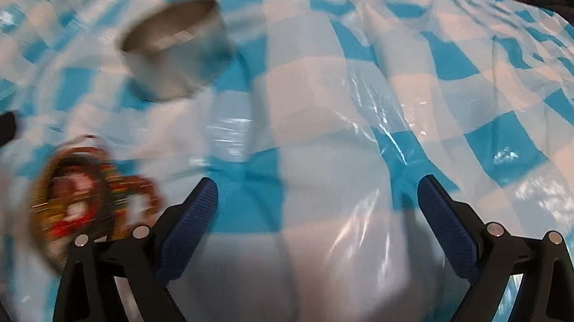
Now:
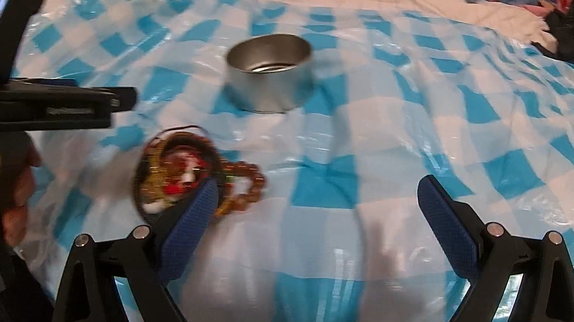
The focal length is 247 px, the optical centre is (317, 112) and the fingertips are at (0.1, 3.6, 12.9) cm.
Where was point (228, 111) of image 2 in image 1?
[130, 106]
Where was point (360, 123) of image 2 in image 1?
[283, 98]
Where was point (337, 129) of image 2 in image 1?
[255, 109]
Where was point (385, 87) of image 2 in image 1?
[319, 43]
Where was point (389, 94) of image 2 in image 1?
[324, 52]
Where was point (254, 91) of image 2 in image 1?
[153, 75]
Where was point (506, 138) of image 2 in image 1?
[491, 98]
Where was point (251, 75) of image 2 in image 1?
[146, 56]
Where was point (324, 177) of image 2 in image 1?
[239, 182]
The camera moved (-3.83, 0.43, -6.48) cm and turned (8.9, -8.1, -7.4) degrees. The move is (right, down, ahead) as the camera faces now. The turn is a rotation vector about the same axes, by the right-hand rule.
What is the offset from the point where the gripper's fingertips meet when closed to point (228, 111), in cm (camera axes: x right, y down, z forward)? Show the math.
Match in image 1: (130, 106)
Lens distortion: too large to triangulate
Depth by eye ≈ 25.4 cm
Right of the camera ≈ -9.6 cm
Down from the camera ≈ -0.1 cm
Offset = (right, down, depth) - fingertips = (-9.6, -0.1, 25.4) - (0.1, 3.6, 12.9) = (-9.7, -3.7, 12.5) cm
Between the fingers? no
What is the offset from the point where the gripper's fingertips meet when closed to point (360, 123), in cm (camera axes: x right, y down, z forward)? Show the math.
Match in image 1: (283, 98)
Lens distortion: small
Corrected for the turn = (283, 98) rotated by (-8.9, 8.1, 7.4) degrees = (318, 134)
Disparity in x = 318 - 360 = -42 px
Pixels from centre = 318 - 317 = 1 px
Depth = (focal length * move right - pixels from centre * move ahead) / disparity = (247 * (-3.83) - 1 * (-6.48)) / (-42) = (-946.01 - (-6.48)) / (-42) = -939.53 / (-42) = 22.4 cm
Right of the camera = (x - centre x) * depth / focal length = (360 - 317) * 22.4 / 247 = 3.9 cm
Down from the camera = (y - centre y) * depth / focal length = (123 - 112) * 22.4 / 247 = 1.0 cm
Offset = (right, down, depth) - fingertips = (3.9, 1.0, 22.4) - (0.1, 3.6, 12.9) = (3.8, -2.6, 9.5) cm
Between the fingers? no
